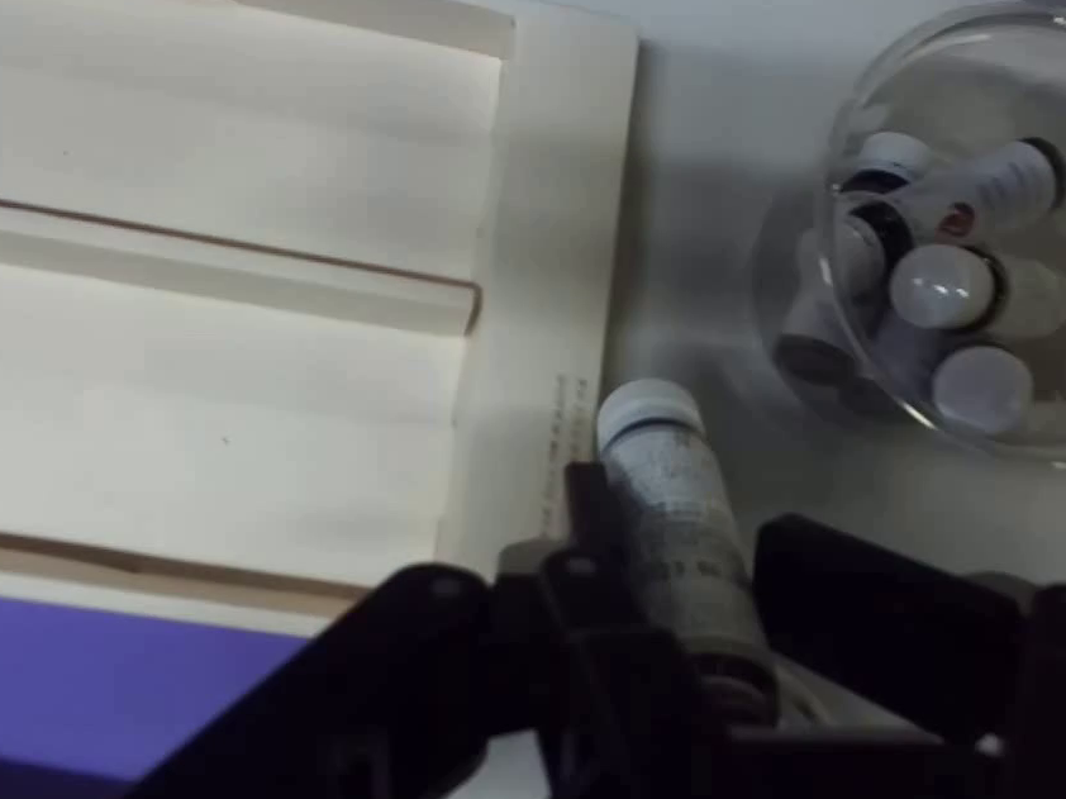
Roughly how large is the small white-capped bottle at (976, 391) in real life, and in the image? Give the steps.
Actual size ≈ 2.6 cm
Edges: (932, 391), (1033, 391)
Size in pixels = 1033 − 932 = 101 px
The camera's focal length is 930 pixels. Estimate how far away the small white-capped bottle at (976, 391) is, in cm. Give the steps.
Distance from the camera = focal length × actual size / size in pixels = 930 × 2.6 / 101 = 23.9 cm
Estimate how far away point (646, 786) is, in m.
0.078
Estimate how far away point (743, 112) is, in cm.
30.4
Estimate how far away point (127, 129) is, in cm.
27.0
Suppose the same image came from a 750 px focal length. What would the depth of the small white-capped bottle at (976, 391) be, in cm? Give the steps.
Distance from the camera = focal length × actual size / size in pixels = 750 × 2.6 / 101 = 19.3 cm
